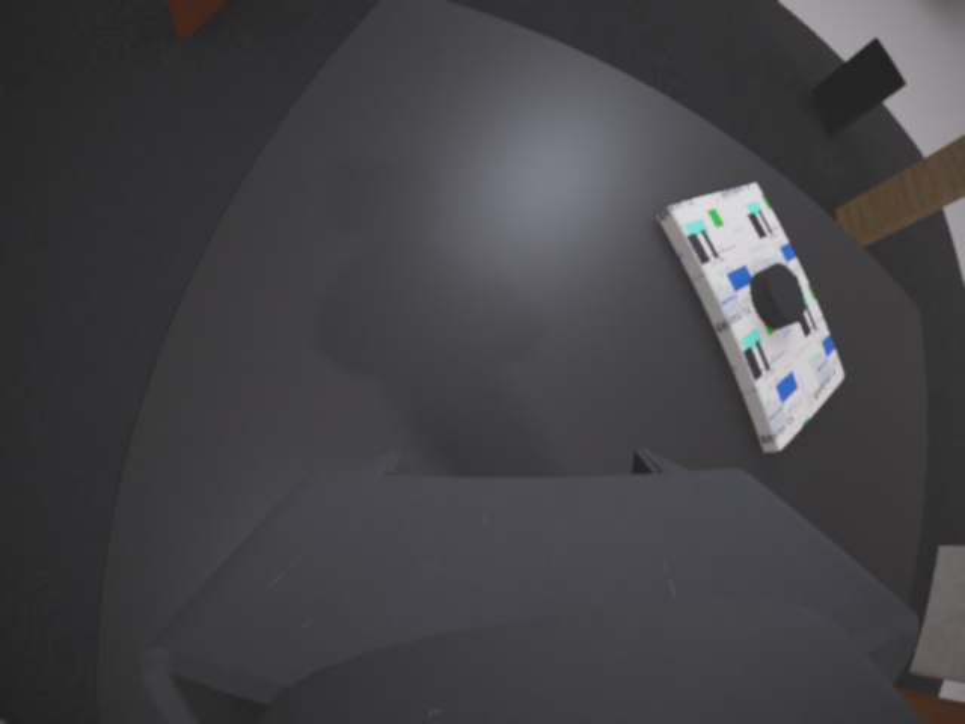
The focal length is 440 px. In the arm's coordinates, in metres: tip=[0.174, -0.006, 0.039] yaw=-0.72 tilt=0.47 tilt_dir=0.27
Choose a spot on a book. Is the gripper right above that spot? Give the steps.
Book: at (754, 350)
Spot straight below the gripper: (454, 460)
Error right in the picture: about 0.246 m
Error up in the picture: about 0.083 m
Picture right, in the arm's axes = (cos(yaw), sin(yaw)) = (cos(-0.72), sin(-0.72)) = (0.752, -0.659)
Picture up, in the arm's axes = (-sin(yaw), cos(yaw)) = (0.659, 0.752)
Move = error right * picture right + error up * picture up = 0.246 * (0.752, -0.659) + 0.083 * (0.659, 0.752) = (0.240, -0.100) m
New position = tip + move = (0.174, -0.006) + (0.240, -0.100) = (0.414, -0.106) m
Length of the move = sqrt(0.240^2 + (-0.100)^2) = 0.260 m
Lined up (within 0.02 m)? 0.260 >= 0.02, so no
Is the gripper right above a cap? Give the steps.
Cap: at (777, 296)
Spot straight below the gripper: (454, 460)
Error right in the picture: about 0.261 m
Error up in the picture: about 0.125 m
Picture right, in the arm's axes = (cos(yaw), sin(yaw)) = (cos(-0.72), sin(-0.72)) = (0.752, -0.659)
Picture up, in the arm's axes = (-sin(yaw), cos(yaw)) = (0.659, 0.752)
Move = error right * picture right + error up * picture up = 0.261 * (0.752, -0.659) + 0.125 * (0.659, 0.752) = (0.279, -0.078) m
New position = tip + move = (0.174, -0.006) + (0.279, -0.078) = (0.453, -0.084) m
Length of the move = sqrt(0.279^2 + (-0.078)^2) = 0.290 m
Lined up (within 0.02 m)? 0.290 >= 0.02, so no
